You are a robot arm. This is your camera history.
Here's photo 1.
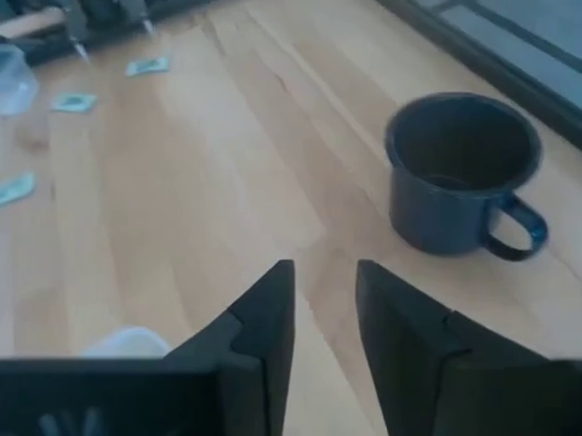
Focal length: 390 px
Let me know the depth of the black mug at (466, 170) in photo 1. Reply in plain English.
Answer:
Looks like 0.337 m.
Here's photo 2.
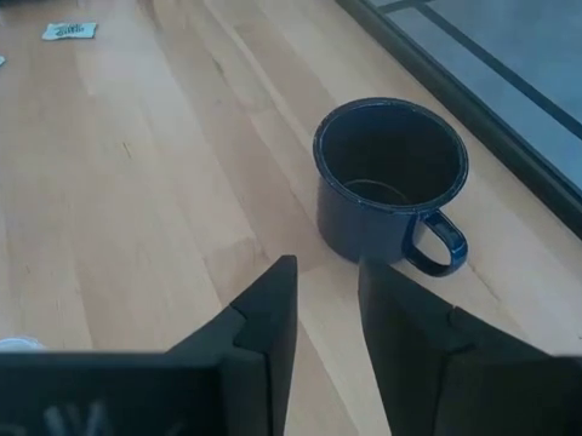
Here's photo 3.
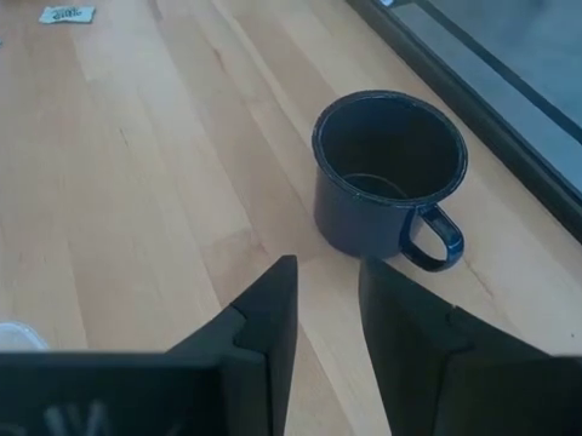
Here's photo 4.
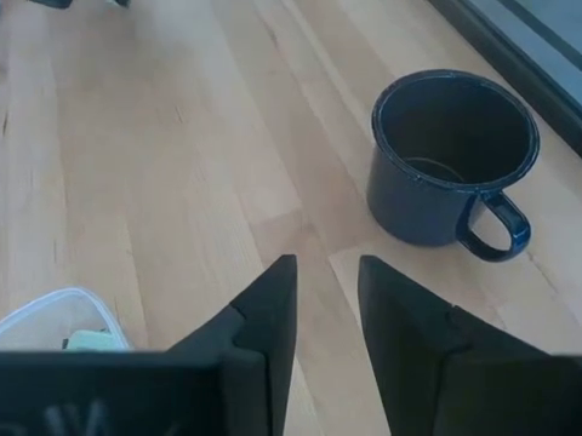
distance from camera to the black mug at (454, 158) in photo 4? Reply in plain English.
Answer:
Roughly 0.315 m from the viewpoint.
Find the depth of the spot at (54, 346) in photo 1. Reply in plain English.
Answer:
It's about 0.320 m away.
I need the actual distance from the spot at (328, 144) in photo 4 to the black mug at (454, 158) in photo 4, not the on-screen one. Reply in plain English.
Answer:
Roughly 0.108 m.
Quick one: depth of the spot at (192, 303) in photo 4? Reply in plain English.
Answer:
Roughly 0.287 m.
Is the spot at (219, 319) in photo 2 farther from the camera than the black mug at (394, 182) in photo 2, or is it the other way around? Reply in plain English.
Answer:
Looks like the black mug at (394, 182) in photo 2.
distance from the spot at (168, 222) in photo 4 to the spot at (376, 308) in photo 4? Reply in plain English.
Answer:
Looks like 0.262 m.
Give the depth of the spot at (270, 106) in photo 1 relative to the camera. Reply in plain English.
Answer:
Roughly 0.458 m.
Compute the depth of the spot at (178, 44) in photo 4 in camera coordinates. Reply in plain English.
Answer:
The depth is 0.438 m.
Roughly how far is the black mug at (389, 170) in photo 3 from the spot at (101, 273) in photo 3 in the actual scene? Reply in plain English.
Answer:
Estimated: 0.245 m.
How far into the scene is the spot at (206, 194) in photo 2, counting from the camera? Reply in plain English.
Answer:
Its depth is about 0.351 m.
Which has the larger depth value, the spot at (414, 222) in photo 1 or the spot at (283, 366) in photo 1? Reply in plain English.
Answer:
The spot at (414, 222) in photo 1 is further away.
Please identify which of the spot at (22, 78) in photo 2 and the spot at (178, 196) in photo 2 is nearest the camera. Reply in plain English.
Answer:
The spot at (178, 196) in photo 2 is closer to the camera.
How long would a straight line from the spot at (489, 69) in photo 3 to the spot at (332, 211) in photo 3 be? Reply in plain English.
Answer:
About 1.686 m, straight-line.
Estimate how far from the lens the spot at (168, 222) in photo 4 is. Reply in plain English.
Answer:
About 0.322 m.
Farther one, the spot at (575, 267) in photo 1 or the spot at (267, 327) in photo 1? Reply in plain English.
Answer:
It would be the spot at (575, 267) in photo 1.
